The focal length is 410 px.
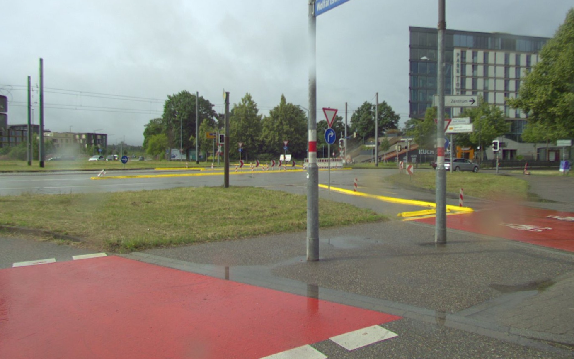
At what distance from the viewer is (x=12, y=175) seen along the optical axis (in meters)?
23.4

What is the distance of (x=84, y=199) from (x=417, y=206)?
9738mm

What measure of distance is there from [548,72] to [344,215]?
40.6 meters

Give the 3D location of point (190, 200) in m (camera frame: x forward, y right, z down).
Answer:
(11.72, -2.77, 0.57)

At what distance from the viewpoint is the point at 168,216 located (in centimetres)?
861

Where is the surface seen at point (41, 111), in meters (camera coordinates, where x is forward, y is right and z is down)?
(32.58, -20.03, -5.34)

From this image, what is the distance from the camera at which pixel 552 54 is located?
3845cm

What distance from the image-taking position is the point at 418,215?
10.1 m

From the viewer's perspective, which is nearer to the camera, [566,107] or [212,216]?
[212,216]

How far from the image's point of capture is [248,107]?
257 ft

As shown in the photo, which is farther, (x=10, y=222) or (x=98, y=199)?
(x=98, y=199)

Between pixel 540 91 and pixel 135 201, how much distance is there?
126 ft

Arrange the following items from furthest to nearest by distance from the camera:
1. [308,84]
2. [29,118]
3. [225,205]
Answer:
[29,118]
[225,205]
[308,84]

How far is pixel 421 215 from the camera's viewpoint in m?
10.1

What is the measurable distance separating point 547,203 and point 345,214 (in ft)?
26.5

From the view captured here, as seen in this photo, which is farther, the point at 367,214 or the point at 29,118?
the point at 29,118

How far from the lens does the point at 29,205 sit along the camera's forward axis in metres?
10.1

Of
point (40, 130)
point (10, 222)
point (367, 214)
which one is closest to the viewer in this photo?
point (10, 222)

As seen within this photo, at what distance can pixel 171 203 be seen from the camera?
10.7 metres

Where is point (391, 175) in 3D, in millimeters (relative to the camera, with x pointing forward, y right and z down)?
(28472, 7033, -280)

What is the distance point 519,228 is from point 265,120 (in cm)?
7098

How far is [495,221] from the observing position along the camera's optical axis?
927 cm

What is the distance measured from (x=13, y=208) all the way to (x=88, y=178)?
12.7 metres
